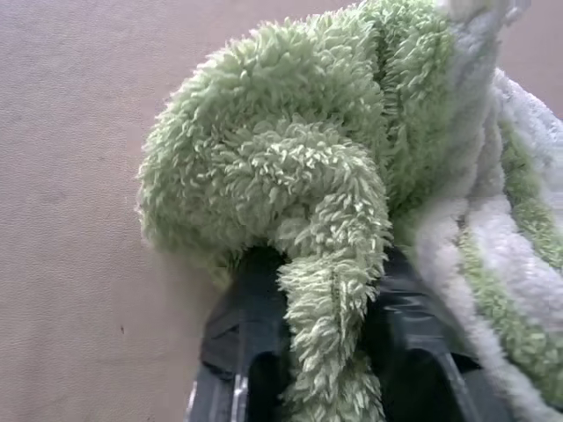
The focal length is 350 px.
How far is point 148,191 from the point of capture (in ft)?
0.24

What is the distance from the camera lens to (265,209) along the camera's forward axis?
6.9 cm

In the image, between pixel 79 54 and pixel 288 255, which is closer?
pixel 288 255

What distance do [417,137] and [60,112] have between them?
0.10 meters

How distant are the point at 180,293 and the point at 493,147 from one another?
0.09 meters

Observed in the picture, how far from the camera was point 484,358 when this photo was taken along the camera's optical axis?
0.06m

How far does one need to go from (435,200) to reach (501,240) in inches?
0.65

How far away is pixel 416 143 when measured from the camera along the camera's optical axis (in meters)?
0.08

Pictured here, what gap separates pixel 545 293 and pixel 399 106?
47 mm

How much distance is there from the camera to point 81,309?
0.09 meters

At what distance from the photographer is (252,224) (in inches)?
2.78

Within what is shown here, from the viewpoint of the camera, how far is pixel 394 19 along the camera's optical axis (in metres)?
0.08

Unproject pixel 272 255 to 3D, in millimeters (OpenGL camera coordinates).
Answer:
(-1, -9, -69)

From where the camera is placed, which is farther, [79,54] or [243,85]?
[79,54]

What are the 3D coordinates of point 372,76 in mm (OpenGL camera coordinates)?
(21, 30, -77)

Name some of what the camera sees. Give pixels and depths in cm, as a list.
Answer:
- fluffy light-green towel (300,176): 6.7 cm

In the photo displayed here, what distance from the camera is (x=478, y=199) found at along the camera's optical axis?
8.3 centimetres

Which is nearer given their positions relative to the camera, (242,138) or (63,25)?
(242,138)
